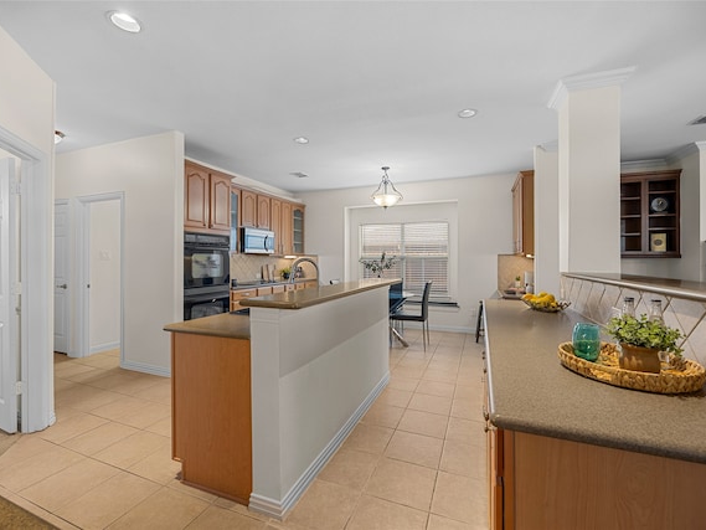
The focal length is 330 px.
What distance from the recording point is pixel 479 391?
3273mm

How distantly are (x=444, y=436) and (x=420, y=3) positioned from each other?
2.75 metres

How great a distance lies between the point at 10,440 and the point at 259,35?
3249 mm

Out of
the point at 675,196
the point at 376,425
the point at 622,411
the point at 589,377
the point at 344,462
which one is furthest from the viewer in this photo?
the point at 675,196

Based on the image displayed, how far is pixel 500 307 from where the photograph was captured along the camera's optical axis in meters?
2.61

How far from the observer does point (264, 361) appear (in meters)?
1.63

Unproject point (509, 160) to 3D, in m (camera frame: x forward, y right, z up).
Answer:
(4.69, 2.18, 1.45)

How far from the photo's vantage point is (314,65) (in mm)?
2358

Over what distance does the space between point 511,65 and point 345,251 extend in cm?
454

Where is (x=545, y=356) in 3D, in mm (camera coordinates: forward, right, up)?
(1305, 745, -356)

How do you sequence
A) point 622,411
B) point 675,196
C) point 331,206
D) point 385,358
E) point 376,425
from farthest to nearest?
point 331,206
point 675,196
point 385,358
point 376,425
point 622,411

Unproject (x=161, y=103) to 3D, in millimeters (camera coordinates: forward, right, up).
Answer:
(2905, -1677, 1414)

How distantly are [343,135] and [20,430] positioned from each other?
3794 mm

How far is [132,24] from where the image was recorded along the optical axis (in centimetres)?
194

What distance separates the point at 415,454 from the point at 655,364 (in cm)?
161

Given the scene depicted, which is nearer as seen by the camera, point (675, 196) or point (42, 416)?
point (42, 416)

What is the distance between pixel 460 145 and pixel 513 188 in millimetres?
1637

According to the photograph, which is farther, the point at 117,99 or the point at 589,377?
the point at 117,99

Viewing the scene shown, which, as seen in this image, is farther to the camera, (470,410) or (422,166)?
(422,166)

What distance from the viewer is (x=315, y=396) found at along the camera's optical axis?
200 centimetres

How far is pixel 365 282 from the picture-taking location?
9.73ft

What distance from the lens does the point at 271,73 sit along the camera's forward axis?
247 cm

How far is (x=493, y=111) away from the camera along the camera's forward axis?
3.11 meters
